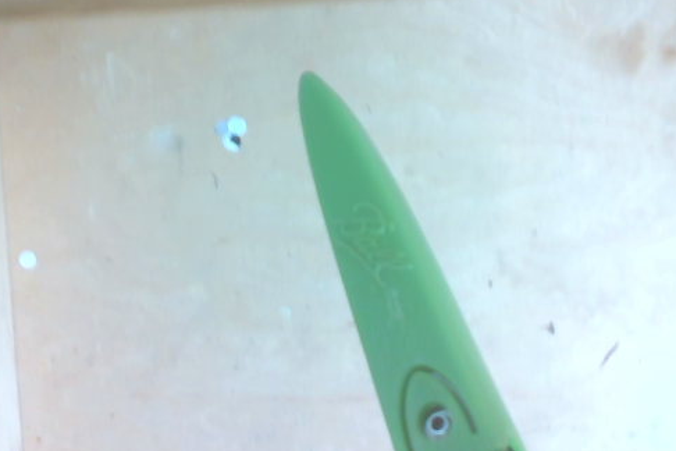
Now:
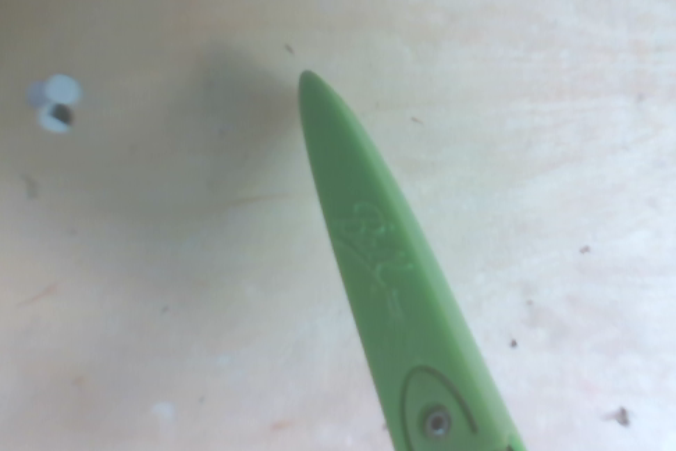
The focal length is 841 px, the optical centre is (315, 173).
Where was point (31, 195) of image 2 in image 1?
[217, 185]
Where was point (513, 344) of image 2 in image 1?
[490, 284]
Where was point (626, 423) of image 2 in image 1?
[553, 331]
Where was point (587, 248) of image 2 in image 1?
[536, 231]
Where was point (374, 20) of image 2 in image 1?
[420, 94]
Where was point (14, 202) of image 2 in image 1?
[207, 188]
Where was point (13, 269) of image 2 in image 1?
[204, 227]
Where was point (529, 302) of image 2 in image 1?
[500, 261]
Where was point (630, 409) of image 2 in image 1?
[556, 323]
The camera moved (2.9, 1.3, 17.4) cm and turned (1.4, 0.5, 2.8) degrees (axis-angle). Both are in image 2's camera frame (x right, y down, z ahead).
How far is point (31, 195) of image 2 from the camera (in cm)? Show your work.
In image 1: (217, 185)
Lens distortion: small
Without the rotation = (217, 185) rotated by (-1.4, -0.5, -2.8) degrees = (211, 211)
Parallax in x = 211 - 31 = 180 px
Pixels from centre = 211 - 315 = -104 px
Depth = (focal length × move right - pixels from centre × move ahead) / parallax = (841 × 2.9 - (-104) × 17.4) / 180 = (2438.9 - (-1809.6)) / 180 = 4248.5 / 180 = 23.6 cm
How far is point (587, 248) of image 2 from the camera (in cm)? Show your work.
In image 1: (536, 231)
Lens distortion: small
Without the rotation = (536, 231) rotated by (-1.4, -0.5, -2.8) degrees = (532, 241)
Parallax in x = 532 - 587 = -55 px
Pixels from centre = 532 - 315 = 217 px
Depth = (focal length × move right - pixels from centre × move ahead) / parallax = (841 × 2.9 - 217 × 17.4) / (-55) = (2438.9 - 3775.8) / (-55) = -1336.9 / (-55) = 24.3 cm
